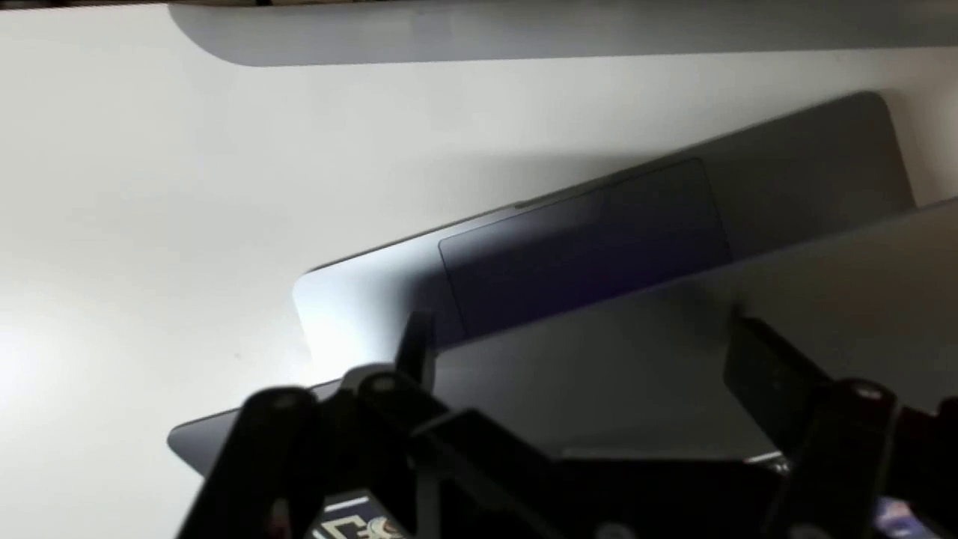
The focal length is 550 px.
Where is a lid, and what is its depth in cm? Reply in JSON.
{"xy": [599, 389], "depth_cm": 17.6}
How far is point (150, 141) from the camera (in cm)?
30.7
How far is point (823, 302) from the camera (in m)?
0.161
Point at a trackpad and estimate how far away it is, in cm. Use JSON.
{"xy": [590, 247], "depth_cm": 28.0}
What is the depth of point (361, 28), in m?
0.289
